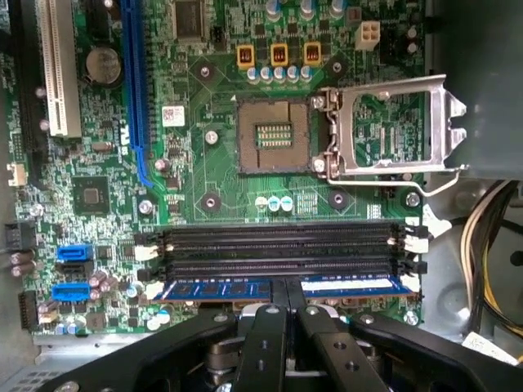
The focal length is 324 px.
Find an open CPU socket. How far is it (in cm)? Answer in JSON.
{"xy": [275, 134], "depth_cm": 18.5}
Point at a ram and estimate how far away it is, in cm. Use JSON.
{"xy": [213, 289], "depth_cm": 17.7}
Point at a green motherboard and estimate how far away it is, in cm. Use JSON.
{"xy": [203, 175], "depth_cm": 18.9}
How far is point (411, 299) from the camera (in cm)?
19.3
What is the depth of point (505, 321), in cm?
18.4
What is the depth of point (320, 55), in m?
0.17
